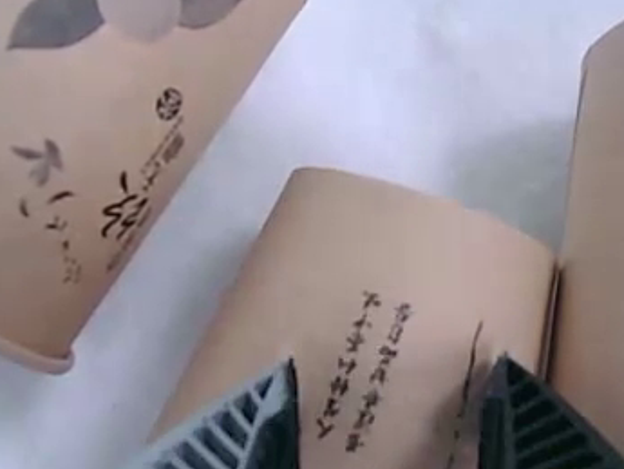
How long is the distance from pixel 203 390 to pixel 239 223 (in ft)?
0.138

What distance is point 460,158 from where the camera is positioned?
0.154m

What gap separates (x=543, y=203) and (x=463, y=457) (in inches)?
2.27

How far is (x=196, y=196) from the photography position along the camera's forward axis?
157 mm

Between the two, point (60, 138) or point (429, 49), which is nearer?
point (60, 138)

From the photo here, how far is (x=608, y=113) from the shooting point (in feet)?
0.416

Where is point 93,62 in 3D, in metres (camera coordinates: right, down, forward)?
(-0.030, -0.023, 0.112)

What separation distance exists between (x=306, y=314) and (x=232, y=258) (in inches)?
1.65

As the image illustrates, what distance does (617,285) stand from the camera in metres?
0.118

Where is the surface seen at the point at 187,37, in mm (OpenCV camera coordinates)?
(-18, -29, 120)

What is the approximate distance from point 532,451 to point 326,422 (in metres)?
0.028

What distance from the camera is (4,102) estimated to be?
108 mm

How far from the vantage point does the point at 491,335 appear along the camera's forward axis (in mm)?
117

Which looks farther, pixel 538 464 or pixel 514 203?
pixel 514 203

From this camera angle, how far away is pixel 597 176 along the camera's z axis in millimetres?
126

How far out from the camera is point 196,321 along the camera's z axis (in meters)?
0.158

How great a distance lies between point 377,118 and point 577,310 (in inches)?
2.08

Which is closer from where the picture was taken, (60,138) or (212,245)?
(60,138)

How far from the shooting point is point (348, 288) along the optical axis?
0.384ft

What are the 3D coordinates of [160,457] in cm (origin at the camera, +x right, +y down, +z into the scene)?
(-1.8, 2.7, 9.9)
